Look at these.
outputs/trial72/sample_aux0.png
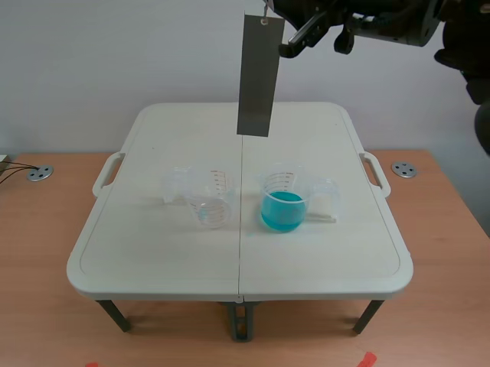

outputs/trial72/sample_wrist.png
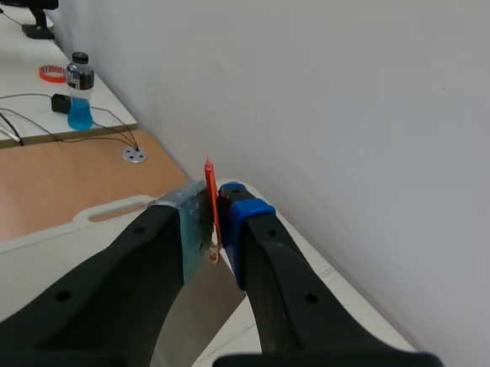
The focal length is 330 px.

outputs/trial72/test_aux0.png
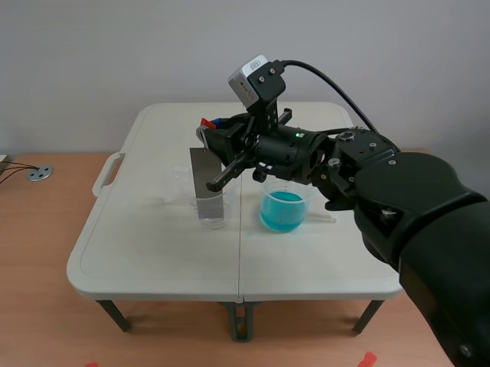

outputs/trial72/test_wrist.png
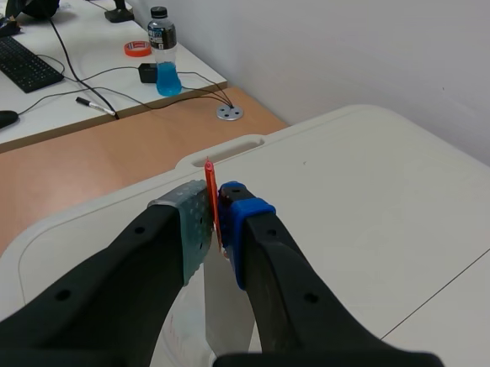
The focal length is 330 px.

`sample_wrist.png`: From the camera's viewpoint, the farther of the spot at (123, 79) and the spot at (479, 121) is the spot at (123, 79).
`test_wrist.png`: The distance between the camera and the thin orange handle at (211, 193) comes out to 125 millimetres.
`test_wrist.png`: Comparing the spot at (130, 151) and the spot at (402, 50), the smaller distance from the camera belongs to the spot at (402, 50).
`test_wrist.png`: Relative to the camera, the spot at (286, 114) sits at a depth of 859 millimetres.
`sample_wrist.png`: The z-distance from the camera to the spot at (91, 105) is 1097 millimetres.
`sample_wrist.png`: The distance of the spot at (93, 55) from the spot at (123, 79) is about 238 millimetres.
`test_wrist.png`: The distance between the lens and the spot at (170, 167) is 737 millimetres.
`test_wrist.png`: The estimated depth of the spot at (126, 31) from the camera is 1260 millimetres.
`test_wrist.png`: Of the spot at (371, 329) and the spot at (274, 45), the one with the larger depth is the spot at (274, 45).
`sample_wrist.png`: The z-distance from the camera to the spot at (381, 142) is 551 millimetres.
